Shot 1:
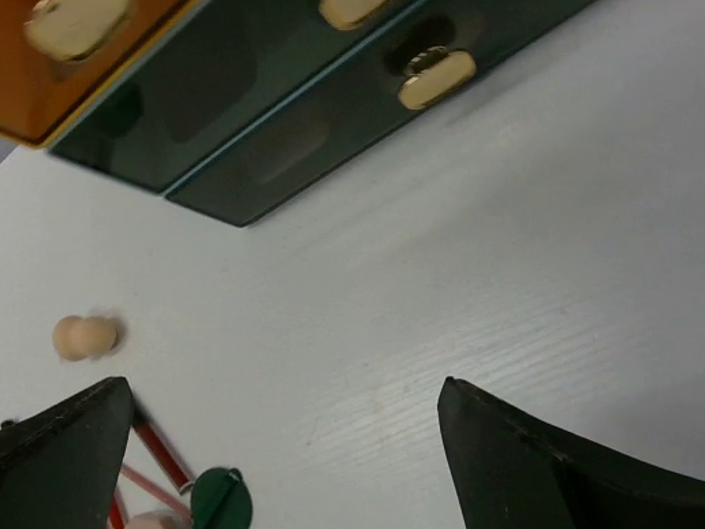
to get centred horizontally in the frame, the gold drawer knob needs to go right.
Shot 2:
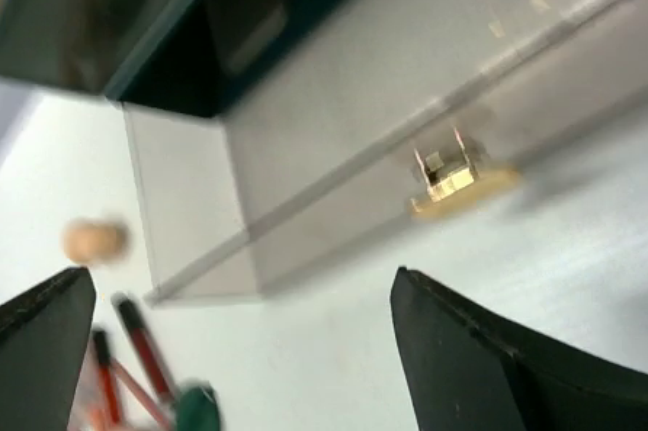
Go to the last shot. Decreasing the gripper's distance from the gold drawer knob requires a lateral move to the right.
